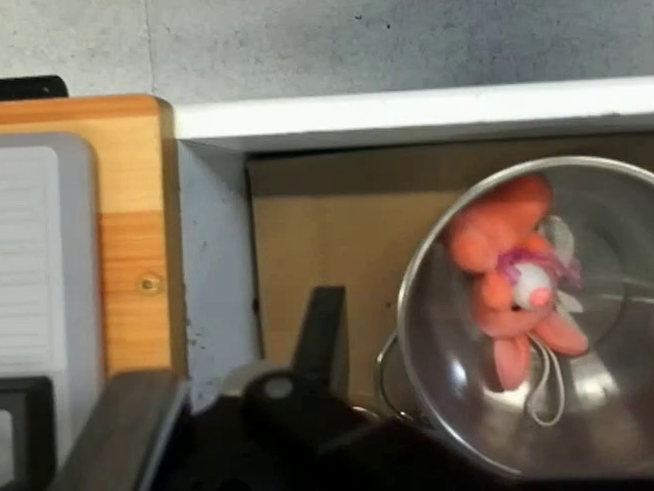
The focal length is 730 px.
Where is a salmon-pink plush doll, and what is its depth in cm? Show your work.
Location: (497, 248)
Edges: (471, 300), (566, 263)
Size in pixels = √((566 - 471)² + (300 - 263)²) = 102 px
Real size ≈ 4.2 cm
Distance = focal length · real size / size in pixels = 730 · 4.2 / 102 = 30.1 cm
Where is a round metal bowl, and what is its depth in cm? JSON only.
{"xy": [648, 385], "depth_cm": 28.8}
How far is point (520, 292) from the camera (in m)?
0.279
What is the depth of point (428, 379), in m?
0.265
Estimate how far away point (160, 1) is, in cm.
82.3
